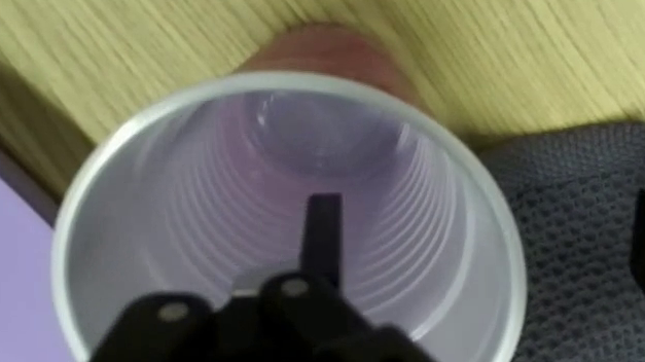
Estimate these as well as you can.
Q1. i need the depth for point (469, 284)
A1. Approximately 17.3 centimeters.

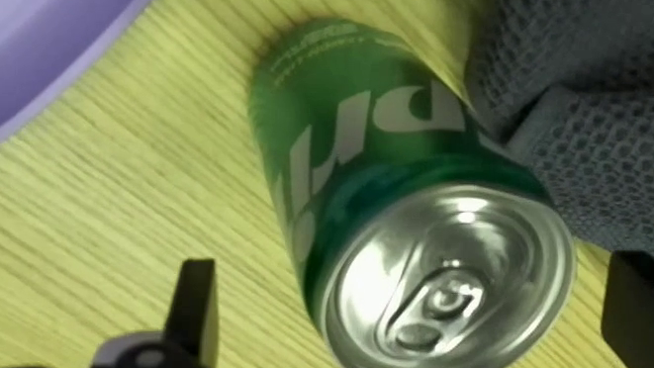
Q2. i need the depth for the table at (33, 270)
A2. Approximately 24.7 centimeters.

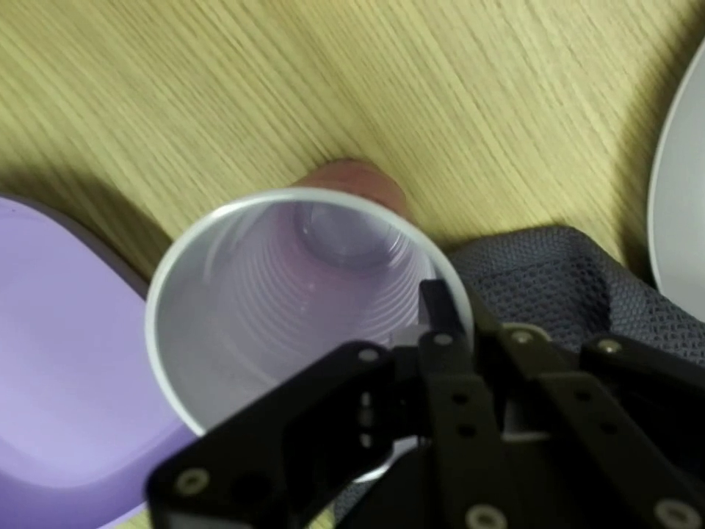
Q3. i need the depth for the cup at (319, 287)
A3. Approximately 24.3 centimeters.

